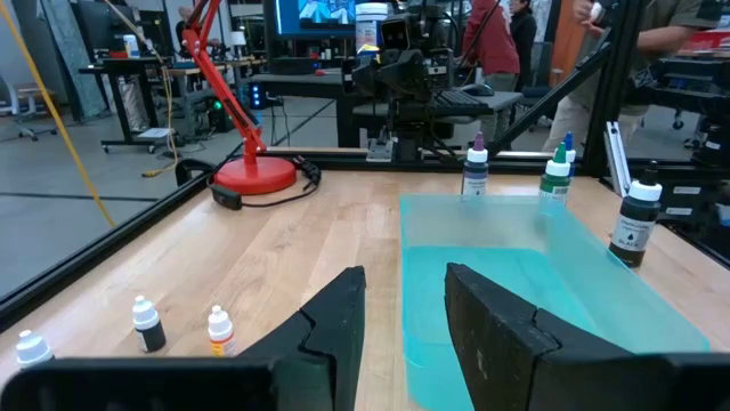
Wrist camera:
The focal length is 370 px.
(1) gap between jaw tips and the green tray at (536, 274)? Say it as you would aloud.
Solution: Thirty-five centimetres.
